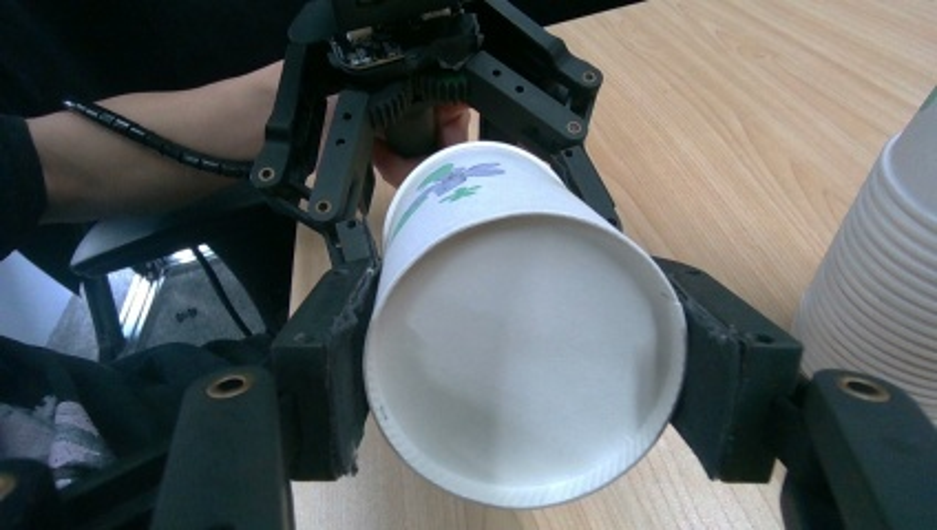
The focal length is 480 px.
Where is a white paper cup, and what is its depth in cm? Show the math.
Position in the image: (524, 347)
Edge pixels: (402, 455), (607, 224)
Apparent size = √((607 - 402)² + (455 - 224)²) = 309 px
Physical size ≈ 5.0 cm
Depth = focal length × physical size / apparent size = 480 × 5.0 / 309 = 7.8 cm
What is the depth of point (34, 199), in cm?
29.6
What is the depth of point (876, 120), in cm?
32.2
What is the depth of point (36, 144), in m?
0.295
